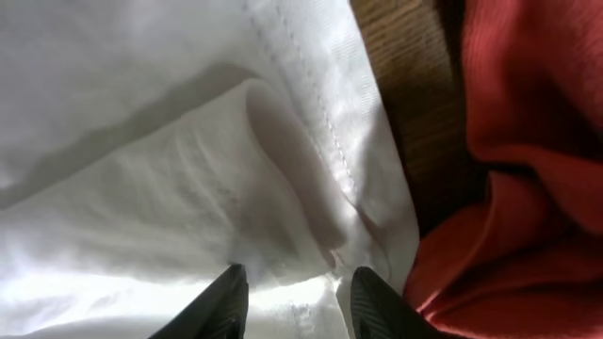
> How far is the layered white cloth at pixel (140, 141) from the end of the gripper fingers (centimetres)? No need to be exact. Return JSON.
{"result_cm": 6}
